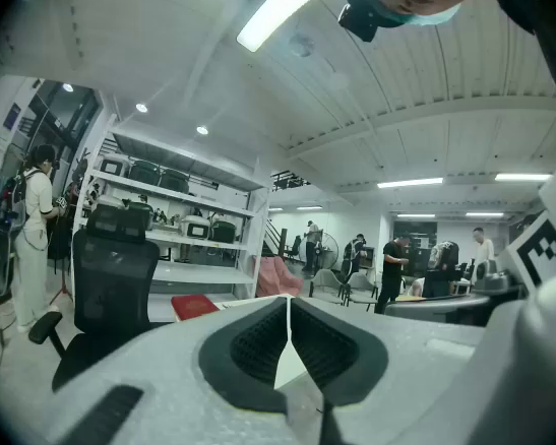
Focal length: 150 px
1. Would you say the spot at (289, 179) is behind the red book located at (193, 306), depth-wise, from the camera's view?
yep
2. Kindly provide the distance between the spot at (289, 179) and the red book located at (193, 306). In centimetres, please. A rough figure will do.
606 cm
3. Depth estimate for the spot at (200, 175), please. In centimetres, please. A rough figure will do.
198 cm
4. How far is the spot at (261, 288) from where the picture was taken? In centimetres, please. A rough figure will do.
213 cm
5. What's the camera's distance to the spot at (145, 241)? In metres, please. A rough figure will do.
0.76 m
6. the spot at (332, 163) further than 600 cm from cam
nope
